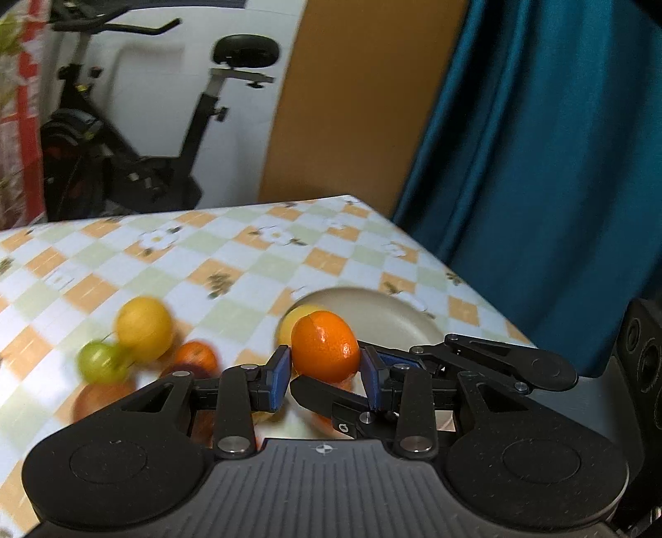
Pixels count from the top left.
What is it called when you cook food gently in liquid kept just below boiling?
Simmering
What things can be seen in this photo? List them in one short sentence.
There is a black gripper, several pieces of fruit, a plate, a checked tablecloth, a blue curtain and an exercise bike.
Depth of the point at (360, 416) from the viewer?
12.0 cm
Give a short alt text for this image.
Gripper holding an orange fruit above a table
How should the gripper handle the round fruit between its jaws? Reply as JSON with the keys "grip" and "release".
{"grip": "gentle but firm enough that it doesn't slip or get squashed", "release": "lower it until it is supported, then open the jaws slowly"}
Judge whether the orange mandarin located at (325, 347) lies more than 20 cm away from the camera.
No
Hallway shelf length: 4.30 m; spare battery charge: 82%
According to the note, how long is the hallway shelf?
The hallway shelf is 4.30 m long.
